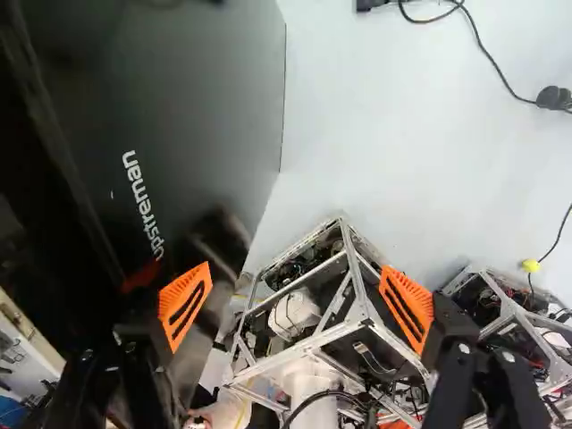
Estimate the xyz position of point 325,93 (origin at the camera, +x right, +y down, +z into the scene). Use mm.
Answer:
(109, -449, 730)

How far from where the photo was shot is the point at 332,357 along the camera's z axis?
59.0cm

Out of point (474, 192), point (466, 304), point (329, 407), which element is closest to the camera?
point (329, 407)

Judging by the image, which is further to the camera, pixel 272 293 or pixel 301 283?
pixel 272 293

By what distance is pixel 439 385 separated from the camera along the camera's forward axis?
0.288 feet

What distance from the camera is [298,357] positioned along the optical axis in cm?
54.5

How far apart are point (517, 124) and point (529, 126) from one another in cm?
5.0

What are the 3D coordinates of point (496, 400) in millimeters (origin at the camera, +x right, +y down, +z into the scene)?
(94, 82, 95)

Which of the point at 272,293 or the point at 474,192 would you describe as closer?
the point at 474,192

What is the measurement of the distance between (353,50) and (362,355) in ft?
2.983

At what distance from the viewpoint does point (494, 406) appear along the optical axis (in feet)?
0.309

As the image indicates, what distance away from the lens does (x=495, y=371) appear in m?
0.096

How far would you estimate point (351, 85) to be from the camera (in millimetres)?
715

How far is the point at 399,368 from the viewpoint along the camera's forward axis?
595mm

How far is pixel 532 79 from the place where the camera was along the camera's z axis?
2.190 feet

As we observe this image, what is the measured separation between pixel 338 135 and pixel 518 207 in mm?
864

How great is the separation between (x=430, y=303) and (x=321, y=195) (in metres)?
0.813

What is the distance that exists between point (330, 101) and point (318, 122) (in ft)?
0.256

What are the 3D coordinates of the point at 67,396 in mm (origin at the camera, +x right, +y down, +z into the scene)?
(-91, 69, 81)

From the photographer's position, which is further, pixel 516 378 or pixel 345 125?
pixel 345 125

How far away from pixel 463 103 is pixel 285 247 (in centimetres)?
89.9

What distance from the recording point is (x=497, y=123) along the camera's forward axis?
747 millimetres

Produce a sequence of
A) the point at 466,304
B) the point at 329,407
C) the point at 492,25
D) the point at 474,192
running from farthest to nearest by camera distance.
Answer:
the point at 466,304 > the point at 474,192 > the point at 492,25 > the point at 329,407
